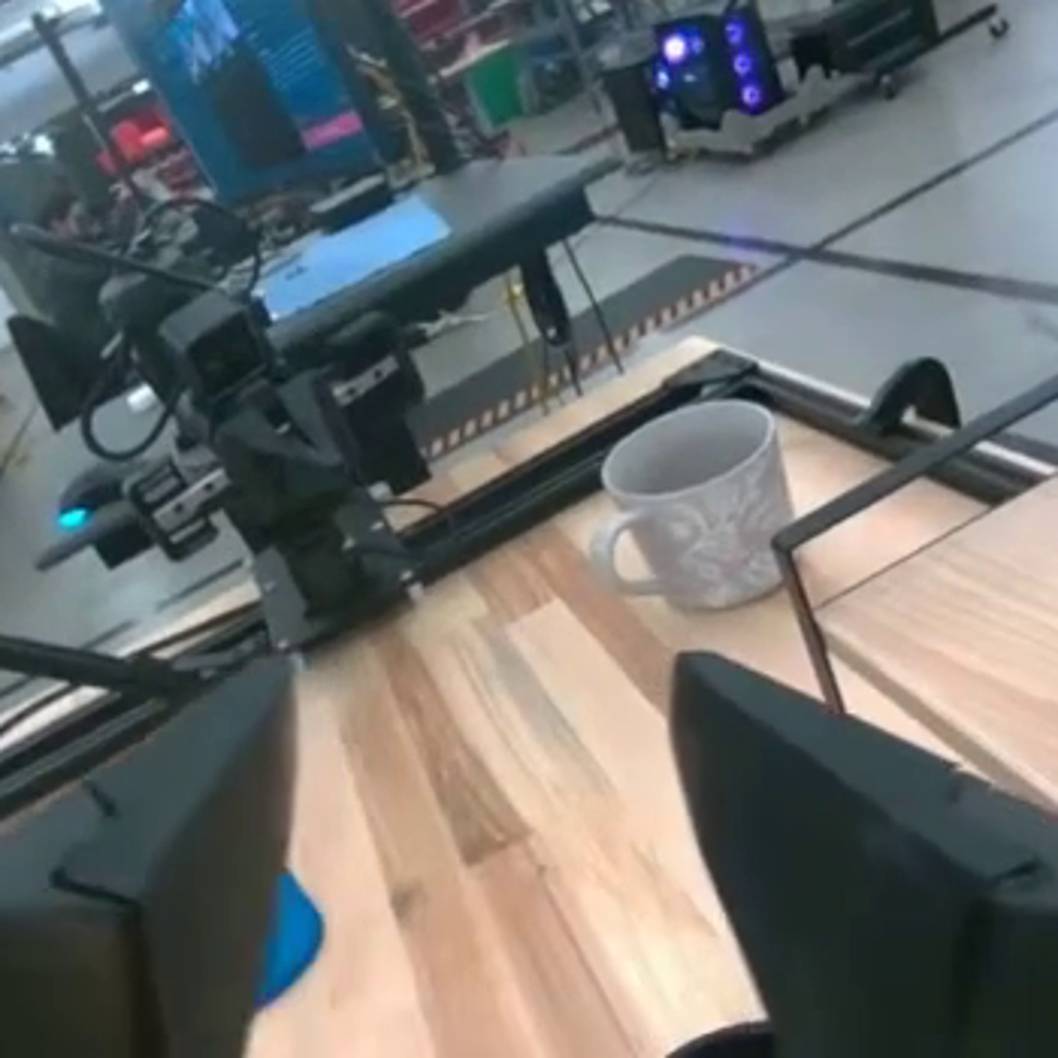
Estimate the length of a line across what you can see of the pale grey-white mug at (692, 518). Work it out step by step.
Actual span: about 13.0 cm
Edge pixels: (678, 606), (711, 403)
Span in the image = sqrt((711 - 678)^2 + (606 - 403)^2) = 206 px
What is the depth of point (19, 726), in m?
0.858
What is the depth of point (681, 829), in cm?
47.1
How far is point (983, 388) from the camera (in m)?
2.202
